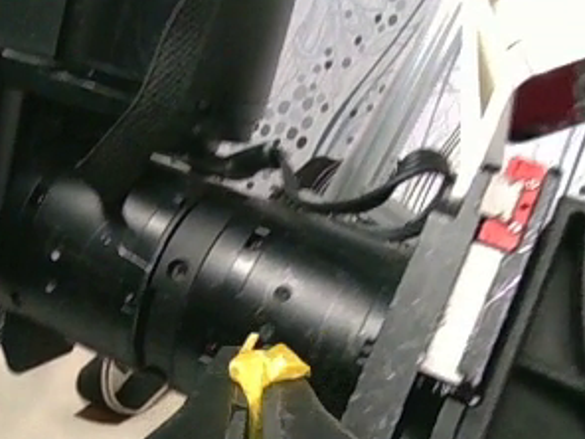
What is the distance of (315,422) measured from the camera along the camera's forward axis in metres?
0.101

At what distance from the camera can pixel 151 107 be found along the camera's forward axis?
187 mm

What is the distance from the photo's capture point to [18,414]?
70.3 cm

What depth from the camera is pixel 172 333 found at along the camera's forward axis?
0.191 metres

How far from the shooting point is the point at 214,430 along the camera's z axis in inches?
3.83

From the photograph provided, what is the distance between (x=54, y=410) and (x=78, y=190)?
0.579 metres

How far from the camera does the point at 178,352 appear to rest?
0.192 metres

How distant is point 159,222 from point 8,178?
0.043 m

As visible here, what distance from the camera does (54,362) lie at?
0.747 meters

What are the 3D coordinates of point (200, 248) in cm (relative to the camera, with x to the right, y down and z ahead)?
(-2.3, 0.7, 19.0)

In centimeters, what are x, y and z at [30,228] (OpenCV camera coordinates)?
(-7.0, 0.2, 20.3)

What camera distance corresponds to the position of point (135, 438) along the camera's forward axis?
69.4 centimetres

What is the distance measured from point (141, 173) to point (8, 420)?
1.899 feet

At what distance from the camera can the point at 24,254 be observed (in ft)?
0.671

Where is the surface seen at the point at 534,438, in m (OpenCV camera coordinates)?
(0.049, 0.044, 0.155)
